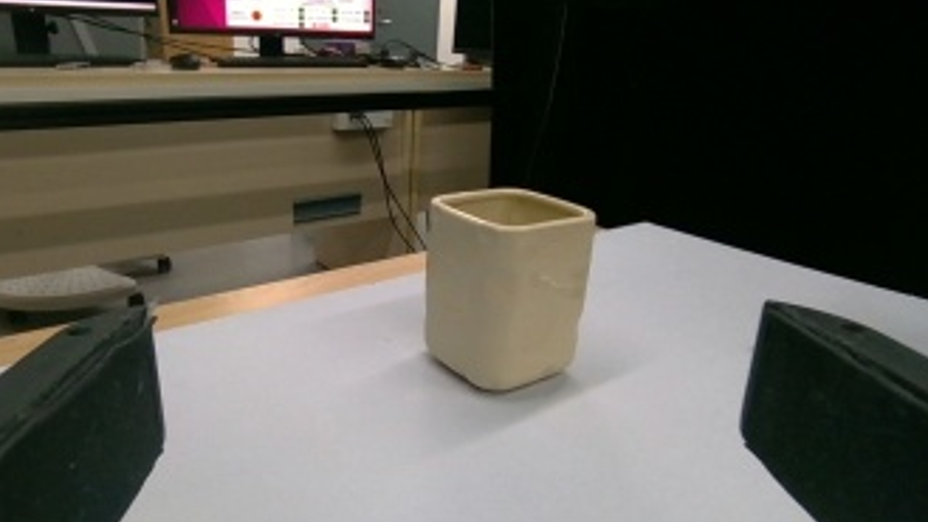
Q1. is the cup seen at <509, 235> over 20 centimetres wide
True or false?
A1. False

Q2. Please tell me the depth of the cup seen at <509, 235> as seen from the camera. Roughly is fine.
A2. 33 centimetres

